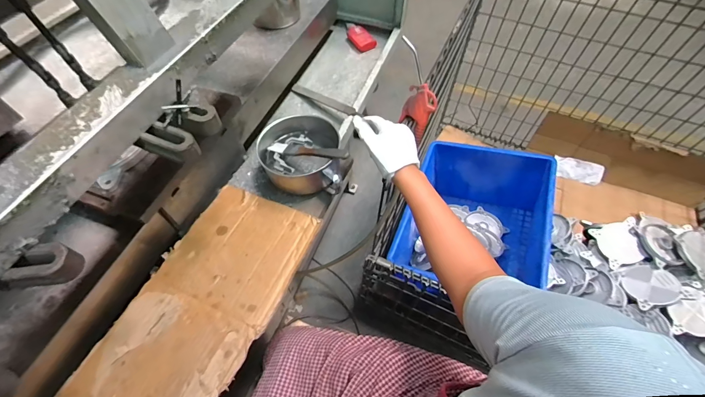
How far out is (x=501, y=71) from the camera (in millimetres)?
1338

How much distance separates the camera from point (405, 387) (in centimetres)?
51.3

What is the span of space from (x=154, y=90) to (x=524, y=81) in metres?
1.398

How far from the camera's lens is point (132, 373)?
0.448 metres

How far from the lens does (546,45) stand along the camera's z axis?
119.5cm

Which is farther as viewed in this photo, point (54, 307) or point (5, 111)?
point (5, 111)

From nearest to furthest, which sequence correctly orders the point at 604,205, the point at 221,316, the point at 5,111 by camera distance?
the point at 221,316, the point at 5,111, the point at 604,205

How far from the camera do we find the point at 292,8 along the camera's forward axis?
2.644 ft

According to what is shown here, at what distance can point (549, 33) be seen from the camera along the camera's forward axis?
1.157 m

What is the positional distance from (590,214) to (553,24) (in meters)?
0.822

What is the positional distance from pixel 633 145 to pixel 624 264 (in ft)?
1.873

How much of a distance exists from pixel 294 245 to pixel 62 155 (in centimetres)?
31.9

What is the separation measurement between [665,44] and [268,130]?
1.274 meters

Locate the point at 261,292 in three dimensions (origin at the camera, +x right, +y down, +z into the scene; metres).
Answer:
(-0.140, 0.145, 0.499)

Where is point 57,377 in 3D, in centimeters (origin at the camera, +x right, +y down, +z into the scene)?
(-42.2, 25.6, 46.4)

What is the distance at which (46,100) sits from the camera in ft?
2.802

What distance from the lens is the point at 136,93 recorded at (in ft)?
1.164

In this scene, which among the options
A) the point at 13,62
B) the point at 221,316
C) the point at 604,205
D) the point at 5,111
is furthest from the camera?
the point at 604,205

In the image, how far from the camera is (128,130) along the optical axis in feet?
1.183

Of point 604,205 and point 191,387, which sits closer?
point 191,387

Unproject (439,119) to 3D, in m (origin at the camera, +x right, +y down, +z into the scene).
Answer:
(0.428, -0.389, 1.589)

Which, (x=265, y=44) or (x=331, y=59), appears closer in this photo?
(x=265, y=44)

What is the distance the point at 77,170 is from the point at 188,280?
0.833 feet
